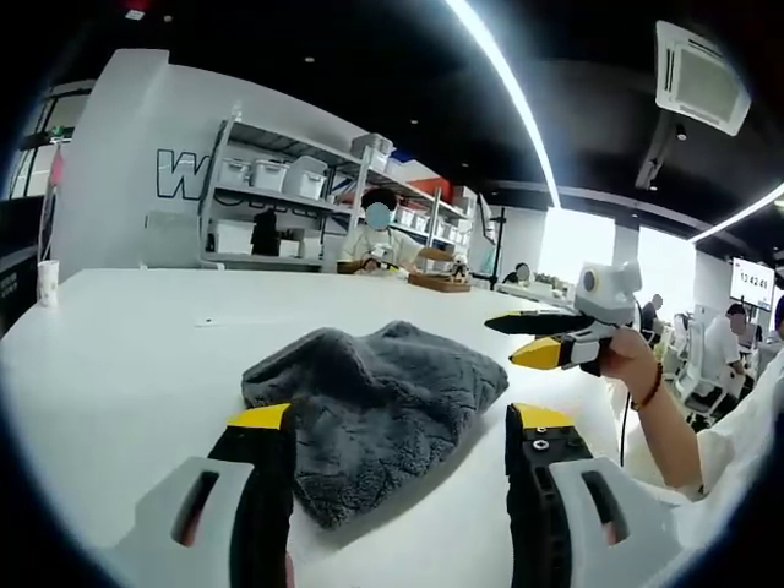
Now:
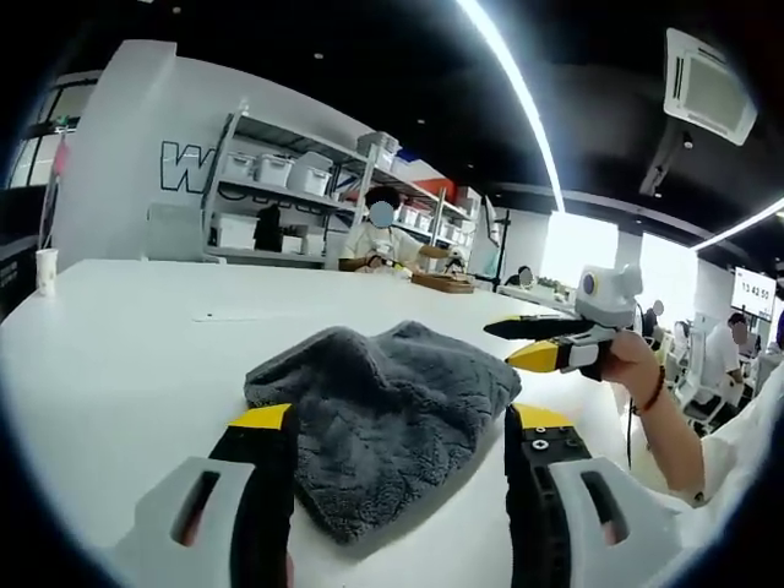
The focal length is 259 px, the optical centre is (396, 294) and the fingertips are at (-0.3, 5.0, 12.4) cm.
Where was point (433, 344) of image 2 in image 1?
[421, 343]
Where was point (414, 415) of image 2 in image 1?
[398, 410]
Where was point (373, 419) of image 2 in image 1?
[359, 413]
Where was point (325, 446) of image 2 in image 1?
[313, 438]
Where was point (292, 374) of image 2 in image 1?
[284, 372]
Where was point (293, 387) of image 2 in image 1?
[285, 385]
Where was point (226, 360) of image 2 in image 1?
[224, 363]
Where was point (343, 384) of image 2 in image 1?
[331, 381]
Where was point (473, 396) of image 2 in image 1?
[456, 391]
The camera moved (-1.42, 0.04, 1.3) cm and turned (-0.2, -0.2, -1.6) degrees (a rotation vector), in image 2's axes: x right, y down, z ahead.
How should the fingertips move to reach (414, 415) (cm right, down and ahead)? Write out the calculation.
In image 1: (398, 410)
Lens distortion: too large to triangulate
Estimated depth ~ 18.5 cm
Right of the camera ~ 1.4 cm
Down from the camera ~ 9.5 cm
From the fingertips = (right, down, depth) - fingertips = (1.4, 9.5, 18.5) - (-0.3, 5.0, 12.4) = (1.7, 4.5, 6.1) cm
Would closing now pinch that exact spot? no
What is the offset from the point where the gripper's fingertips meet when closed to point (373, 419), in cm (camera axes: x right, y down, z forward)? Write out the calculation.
In image 1: (359, 413)
Lens distortion: too large to triangulate
Estimated depth ~ 17.6 cm
Right of the camera ~ -1.7 cm
Down from the camera ~ 9.3 cm
From the fingertips = (right, down, depth) - fingertips = (-1.7, 9.3, 17.6) - (-0.3, 5.0, 12.4) = (-1.4, 4.3, 5.2) cm
Would closing now pinch that exact spot? no
